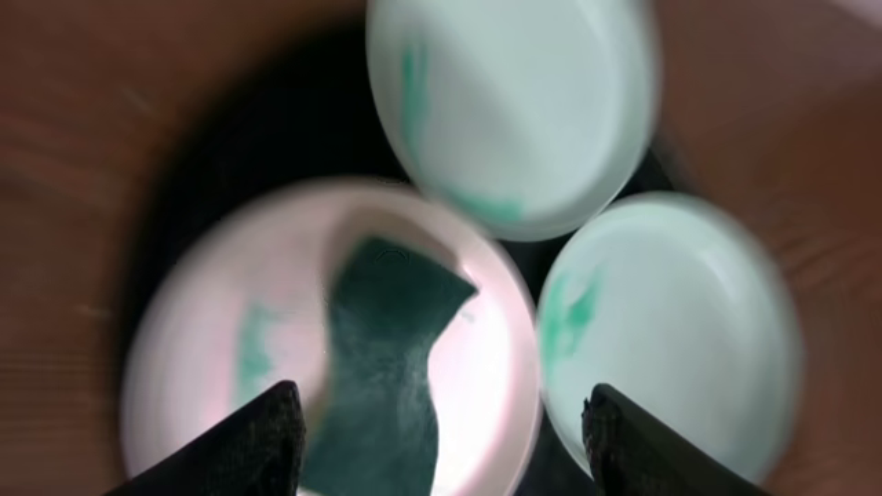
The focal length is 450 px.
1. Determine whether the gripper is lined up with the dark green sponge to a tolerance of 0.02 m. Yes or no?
no
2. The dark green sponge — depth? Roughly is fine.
0.20 m
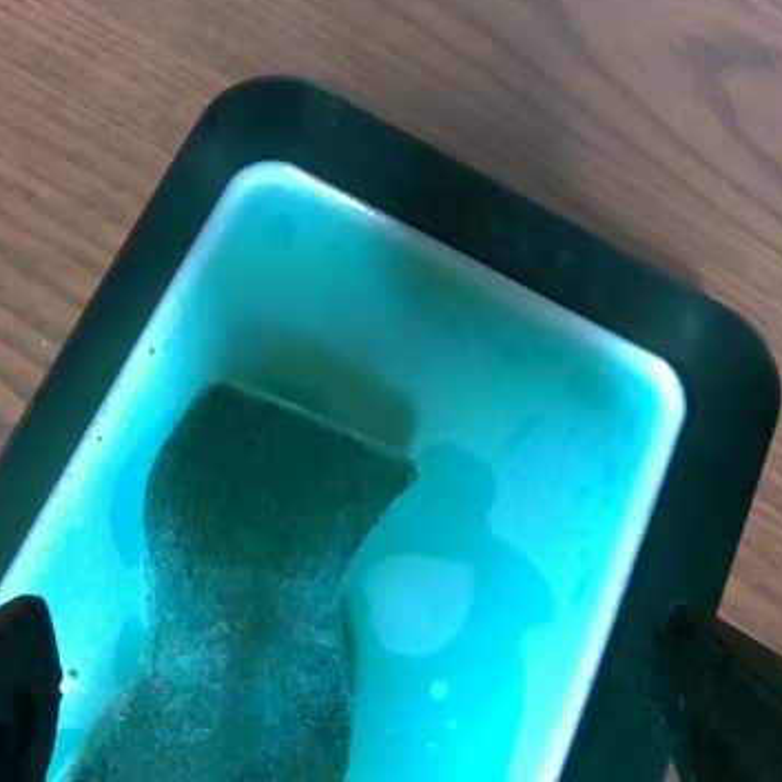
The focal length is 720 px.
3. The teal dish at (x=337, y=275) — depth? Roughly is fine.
0.23 m
